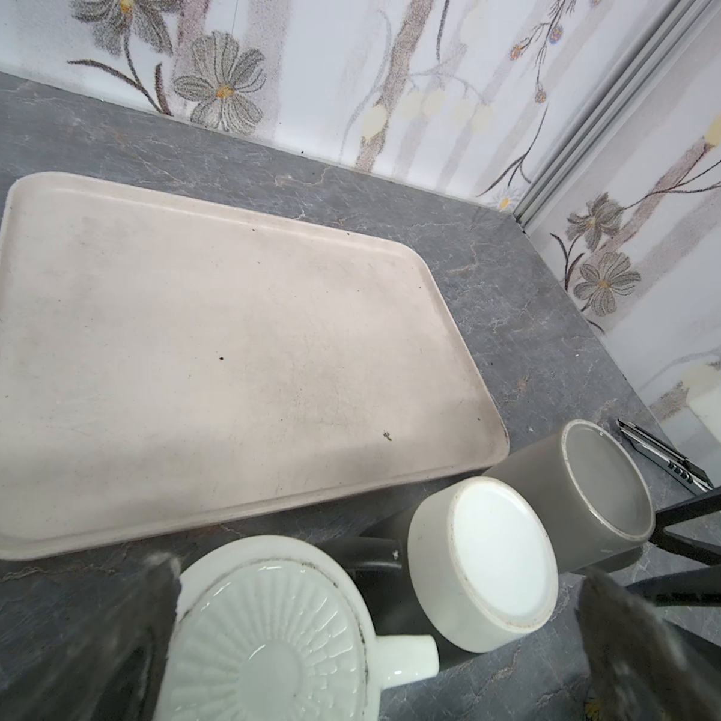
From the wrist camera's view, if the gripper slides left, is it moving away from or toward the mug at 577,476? Away from.
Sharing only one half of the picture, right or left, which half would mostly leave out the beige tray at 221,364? Right.
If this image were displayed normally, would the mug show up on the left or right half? Right.
